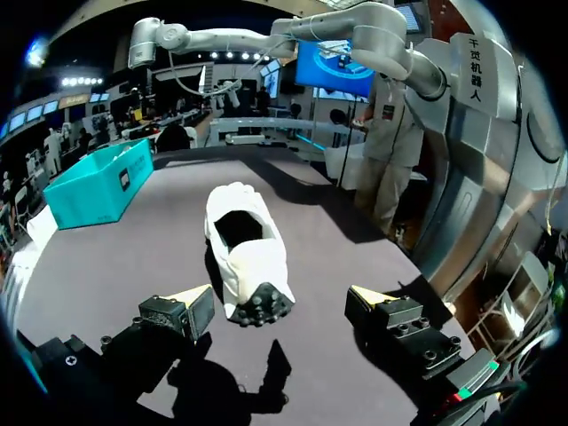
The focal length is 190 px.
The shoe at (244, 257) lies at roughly 17 centimeters from the camera.
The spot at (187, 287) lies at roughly 24 centimeters from the camera.
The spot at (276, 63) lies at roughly 465 centimeters from the camera.
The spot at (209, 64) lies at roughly 432 centimeters from the camera.
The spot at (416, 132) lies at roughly 78 centimeters from the camera.
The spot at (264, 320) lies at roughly 21 centimeters from the camera.
